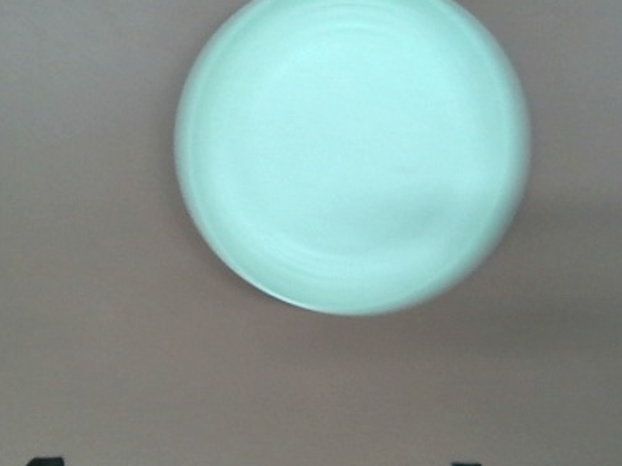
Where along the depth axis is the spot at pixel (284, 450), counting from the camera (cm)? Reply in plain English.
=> Somewhere near 50.8 cm.
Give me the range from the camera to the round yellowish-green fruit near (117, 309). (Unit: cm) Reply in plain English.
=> I can't answer that: there isn't a round yellowish-green fruit in the photo.
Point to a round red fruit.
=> I can't tell, because I don't see any round red fruit.
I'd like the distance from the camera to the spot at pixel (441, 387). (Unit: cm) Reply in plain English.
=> It's 49.6 cm away.
